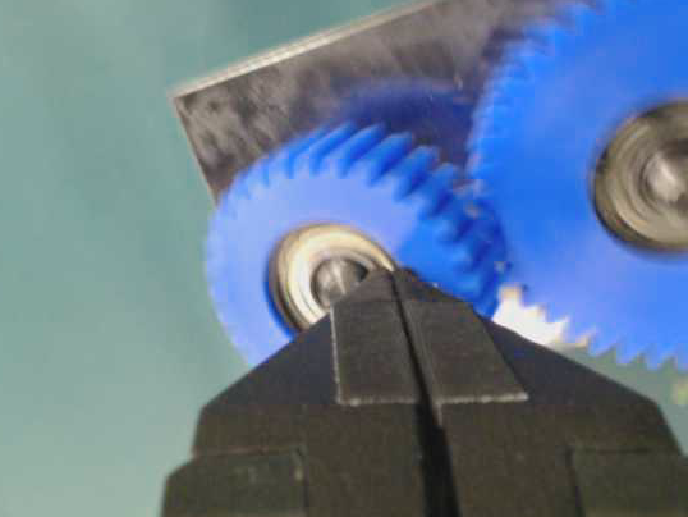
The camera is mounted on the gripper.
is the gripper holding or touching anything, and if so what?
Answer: it seems to be at the smaller blue gear's center
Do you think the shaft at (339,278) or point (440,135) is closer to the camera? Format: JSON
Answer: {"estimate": "shaft at (339,278)"}
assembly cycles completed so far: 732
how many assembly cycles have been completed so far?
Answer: 732 assembly cycles have been completed so far.
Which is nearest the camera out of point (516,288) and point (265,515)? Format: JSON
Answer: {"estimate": "point (265,515)"}
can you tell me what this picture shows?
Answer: a dark gripper is reaching toward two blue gears with metal centers, next to a dark plate on a blurry greenish background.
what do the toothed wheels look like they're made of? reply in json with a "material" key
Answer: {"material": "plastic"}
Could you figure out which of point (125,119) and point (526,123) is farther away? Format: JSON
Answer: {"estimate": "point (125,119)"}
